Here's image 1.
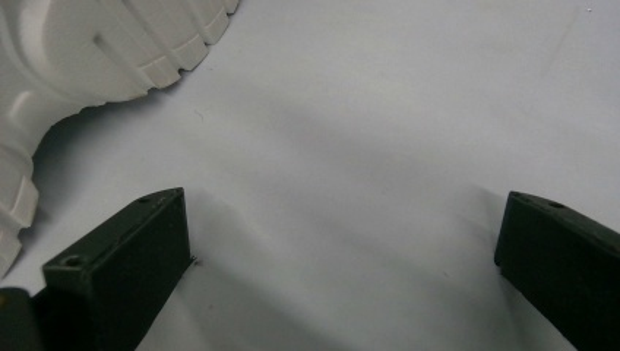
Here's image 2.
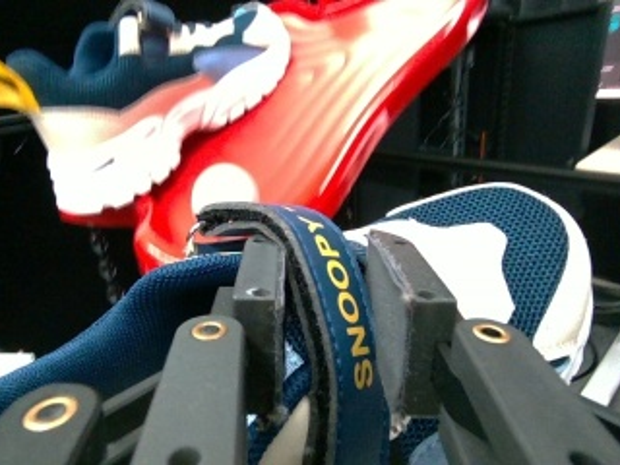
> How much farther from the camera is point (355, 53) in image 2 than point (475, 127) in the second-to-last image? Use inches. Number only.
7.4
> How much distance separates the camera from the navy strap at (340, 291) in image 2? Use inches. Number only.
3.9
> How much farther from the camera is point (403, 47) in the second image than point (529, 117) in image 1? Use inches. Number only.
6.4
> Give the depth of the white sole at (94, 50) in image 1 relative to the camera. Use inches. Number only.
4.3
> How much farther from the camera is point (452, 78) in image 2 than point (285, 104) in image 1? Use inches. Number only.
65.9
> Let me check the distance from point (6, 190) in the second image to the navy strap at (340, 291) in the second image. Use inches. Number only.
48.3
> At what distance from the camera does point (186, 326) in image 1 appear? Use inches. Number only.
3.8
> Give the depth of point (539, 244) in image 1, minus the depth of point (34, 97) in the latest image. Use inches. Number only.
-6.8
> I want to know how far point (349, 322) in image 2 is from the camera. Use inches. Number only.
3.8
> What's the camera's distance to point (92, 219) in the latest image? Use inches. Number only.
11.2
